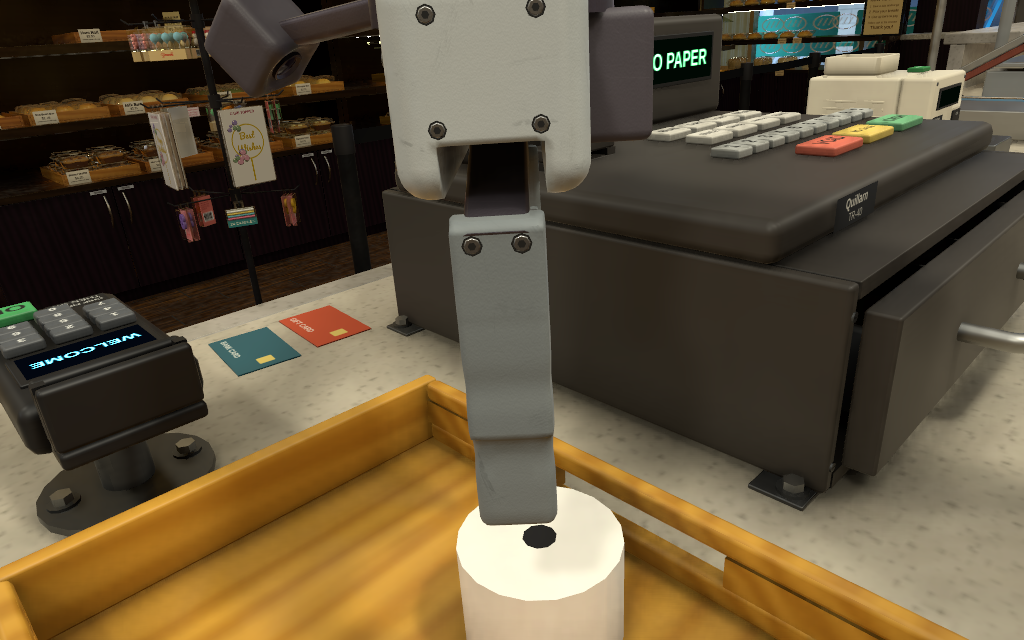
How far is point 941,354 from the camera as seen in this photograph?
15.62 inches

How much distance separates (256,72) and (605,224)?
0.251 meters

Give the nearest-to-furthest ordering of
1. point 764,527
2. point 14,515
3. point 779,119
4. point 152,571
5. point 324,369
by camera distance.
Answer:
1. point 152,571
2. point 764,527
3. point 14,515
4. point 324,369
5. point 779,119

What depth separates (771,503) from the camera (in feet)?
1.228

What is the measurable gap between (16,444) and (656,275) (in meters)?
0.455

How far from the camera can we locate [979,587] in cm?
31.2

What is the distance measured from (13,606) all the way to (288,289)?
334.8cm

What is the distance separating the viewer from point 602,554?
0.266 metres

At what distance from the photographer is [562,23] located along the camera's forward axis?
0.149 metres

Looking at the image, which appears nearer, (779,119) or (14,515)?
(14,515)

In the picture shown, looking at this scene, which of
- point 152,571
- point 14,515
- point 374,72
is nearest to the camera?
point 152,571

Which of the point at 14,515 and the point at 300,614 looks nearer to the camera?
the point at 300,614

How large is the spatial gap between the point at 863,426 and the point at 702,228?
0.133m

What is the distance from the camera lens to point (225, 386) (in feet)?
1.780

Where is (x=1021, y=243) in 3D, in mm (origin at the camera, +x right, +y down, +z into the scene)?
(362, -54, 485)

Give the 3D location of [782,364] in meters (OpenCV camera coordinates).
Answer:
(0.145, 0.024, 0.365)

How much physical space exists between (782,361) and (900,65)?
760.1cm

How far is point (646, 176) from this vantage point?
46.4 cm

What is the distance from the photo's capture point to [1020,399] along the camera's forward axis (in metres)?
0.456

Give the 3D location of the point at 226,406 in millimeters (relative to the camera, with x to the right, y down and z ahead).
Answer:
(-214, 65, 512)

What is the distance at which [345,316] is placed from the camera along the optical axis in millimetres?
662

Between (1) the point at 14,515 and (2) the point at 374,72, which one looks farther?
(2) the point at 374,72

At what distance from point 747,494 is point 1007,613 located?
12.3 centimetres
